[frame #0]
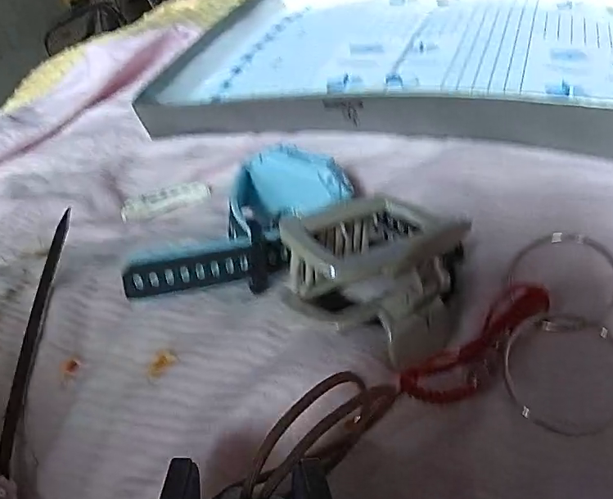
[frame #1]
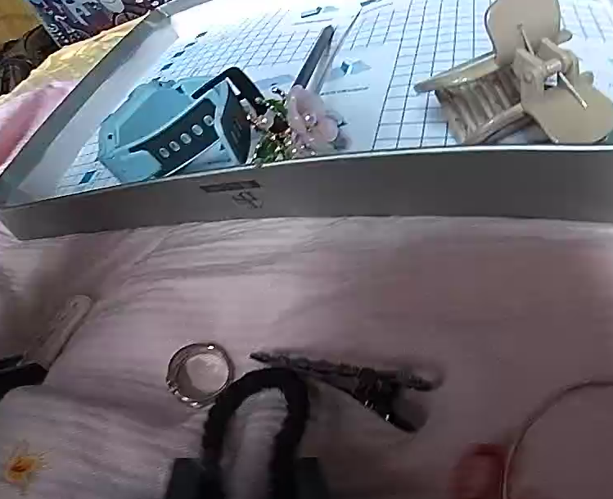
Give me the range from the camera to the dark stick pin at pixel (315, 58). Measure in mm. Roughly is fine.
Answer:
270
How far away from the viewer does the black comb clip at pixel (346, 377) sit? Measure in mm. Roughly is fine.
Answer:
127
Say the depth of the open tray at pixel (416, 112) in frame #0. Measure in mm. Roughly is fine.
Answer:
250
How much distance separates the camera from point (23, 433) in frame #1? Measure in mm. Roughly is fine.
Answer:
127
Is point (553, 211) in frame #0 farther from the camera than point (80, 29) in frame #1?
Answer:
Nope.
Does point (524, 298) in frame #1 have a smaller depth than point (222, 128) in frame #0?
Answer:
Yep.
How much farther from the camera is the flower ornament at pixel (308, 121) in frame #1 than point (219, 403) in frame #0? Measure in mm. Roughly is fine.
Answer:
37
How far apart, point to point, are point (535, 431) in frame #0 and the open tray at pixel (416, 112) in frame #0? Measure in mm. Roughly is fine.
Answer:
172
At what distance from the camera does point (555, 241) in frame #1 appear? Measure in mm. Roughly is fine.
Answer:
134
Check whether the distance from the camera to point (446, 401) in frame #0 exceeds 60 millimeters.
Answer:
Yep.
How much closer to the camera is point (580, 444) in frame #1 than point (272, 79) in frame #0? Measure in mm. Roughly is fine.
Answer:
280
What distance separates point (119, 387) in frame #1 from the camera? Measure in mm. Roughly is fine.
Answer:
153
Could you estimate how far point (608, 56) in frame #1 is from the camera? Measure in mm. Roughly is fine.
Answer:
192
